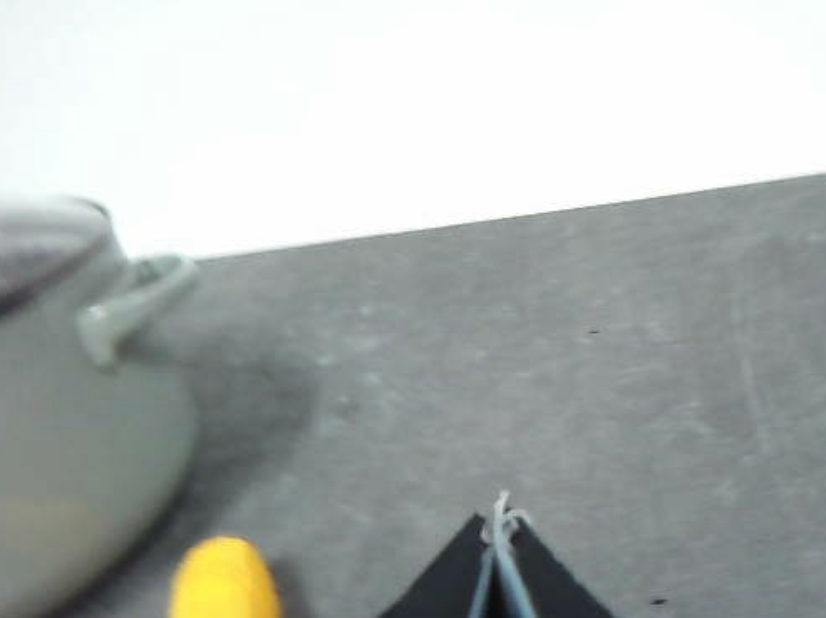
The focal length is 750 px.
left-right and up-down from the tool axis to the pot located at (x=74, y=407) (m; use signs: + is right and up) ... (-0.173, -0.048)
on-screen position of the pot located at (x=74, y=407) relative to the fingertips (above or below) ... above
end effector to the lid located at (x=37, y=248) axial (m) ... 0.293
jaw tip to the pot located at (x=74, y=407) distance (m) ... 0.254
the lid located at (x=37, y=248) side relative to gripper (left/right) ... left
